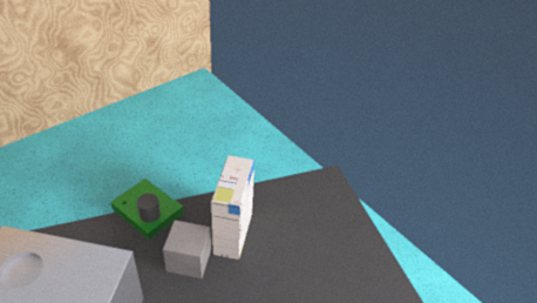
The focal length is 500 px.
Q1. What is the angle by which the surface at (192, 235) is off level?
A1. about 0 degrees

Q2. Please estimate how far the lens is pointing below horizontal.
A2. about 43 degrees

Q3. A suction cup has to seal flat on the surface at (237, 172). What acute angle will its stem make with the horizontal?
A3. about 90 degrees

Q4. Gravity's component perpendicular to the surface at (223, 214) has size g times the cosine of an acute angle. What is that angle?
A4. about 90 degrees

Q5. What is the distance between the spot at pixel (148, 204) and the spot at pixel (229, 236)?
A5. about 9.5 cm

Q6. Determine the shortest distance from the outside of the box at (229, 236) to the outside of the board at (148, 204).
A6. about 4.7 cm

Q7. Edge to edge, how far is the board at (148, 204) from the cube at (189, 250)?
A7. about 2.5 cm

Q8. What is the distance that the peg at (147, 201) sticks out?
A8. about 2.2 cm

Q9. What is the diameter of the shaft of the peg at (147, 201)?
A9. about 2.3 cm

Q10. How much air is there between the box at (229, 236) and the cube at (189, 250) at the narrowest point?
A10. about 0.4 cm

